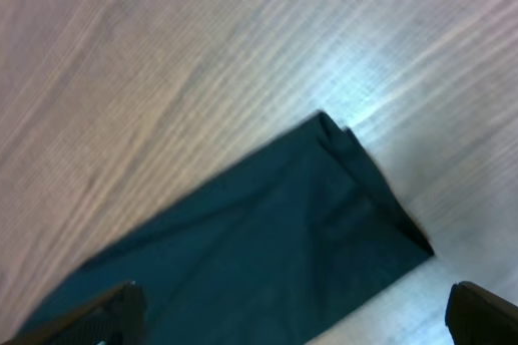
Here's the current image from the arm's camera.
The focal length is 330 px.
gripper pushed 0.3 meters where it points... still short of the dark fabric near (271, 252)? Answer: nope
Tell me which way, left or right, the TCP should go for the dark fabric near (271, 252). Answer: left
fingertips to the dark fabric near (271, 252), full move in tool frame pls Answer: 0.022 meters left, 0.100 meters down, 0.154 meters forward
